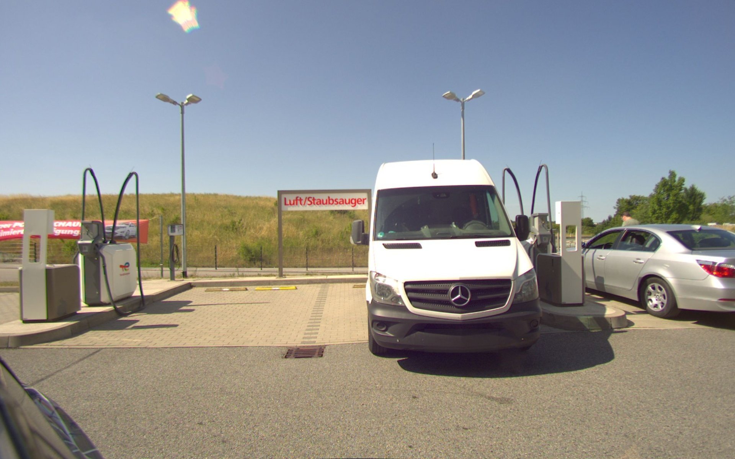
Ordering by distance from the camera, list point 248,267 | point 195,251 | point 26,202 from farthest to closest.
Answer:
point 26,202
point 195,251
point 248,267

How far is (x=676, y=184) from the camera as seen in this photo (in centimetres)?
2321

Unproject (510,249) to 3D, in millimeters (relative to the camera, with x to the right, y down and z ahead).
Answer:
(1659, 227, 4253)

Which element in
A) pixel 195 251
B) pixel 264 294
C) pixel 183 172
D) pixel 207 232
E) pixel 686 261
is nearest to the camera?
pixel 686 261

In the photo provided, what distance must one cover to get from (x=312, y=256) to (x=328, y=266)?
392 cm

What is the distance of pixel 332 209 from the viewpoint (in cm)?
1049

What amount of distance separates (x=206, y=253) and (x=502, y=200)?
97.0ft

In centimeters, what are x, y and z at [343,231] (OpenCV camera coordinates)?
(-201, 38, 4103)

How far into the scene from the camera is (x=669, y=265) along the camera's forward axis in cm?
597

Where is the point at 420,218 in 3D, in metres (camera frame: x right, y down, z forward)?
(0.94, -0.14, 6.06)

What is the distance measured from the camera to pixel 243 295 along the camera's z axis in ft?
29.7

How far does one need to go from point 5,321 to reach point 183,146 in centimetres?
579

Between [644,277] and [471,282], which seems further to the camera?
[644,277]

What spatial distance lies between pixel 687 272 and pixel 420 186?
4.19 metres

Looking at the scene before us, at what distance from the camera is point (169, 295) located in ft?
28.6

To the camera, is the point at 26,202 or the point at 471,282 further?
the point at 26,202

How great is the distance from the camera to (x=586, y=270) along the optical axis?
19.7 feet

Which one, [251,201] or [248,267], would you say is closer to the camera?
[248,267]

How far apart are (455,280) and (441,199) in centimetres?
244

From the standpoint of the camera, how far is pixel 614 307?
6.89 m

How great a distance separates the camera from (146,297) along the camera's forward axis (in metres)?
8.16

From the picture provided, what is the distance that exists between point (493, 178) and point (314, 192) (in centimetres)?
602

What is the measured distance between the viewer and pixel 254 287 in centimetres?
988
